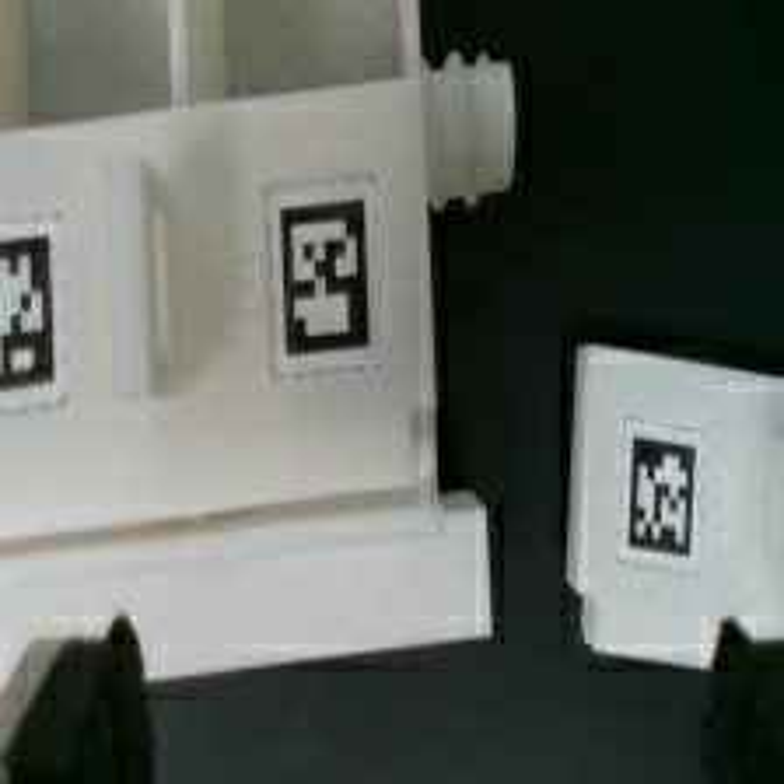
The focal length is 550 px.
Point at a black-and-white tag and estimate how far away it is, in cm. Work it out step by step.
Location: (663, 474)
Endpoints: (625, 495), (702, 498)
Size in pixels = √((702 - 625)² + (498 - 495)²) = 77 px
Actual size ≈ 2.4 cm
Distance from the camera = focal length × actual size / size in pixels = 550 × 2.4 / 77 = 17.1 cm
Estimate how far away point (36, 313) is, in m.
0.128
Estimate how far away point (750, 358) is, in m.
0.188
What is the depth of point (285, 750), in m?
0.185
